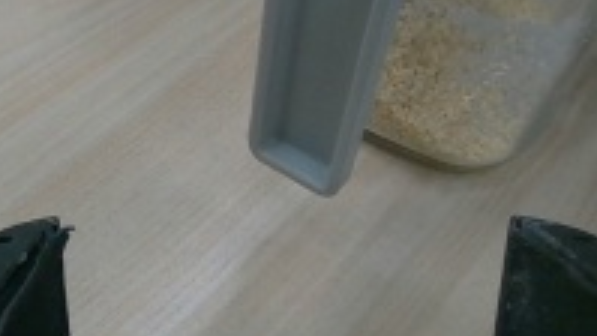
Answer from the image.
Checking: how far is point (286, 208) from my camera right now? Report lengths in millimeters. 159 mm.
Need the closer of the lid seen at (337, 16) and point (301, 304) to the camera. The lid seen at (337, 16).
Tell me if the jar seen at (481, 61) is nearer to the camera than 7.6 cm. Nope.
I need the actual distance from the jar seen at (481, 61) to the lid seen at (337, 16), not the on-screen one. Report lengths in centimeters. 4.6 cm.
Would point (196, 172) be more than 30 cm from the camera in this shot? Nope.
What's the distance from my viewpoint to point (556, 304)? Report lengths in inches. 3.4 in.
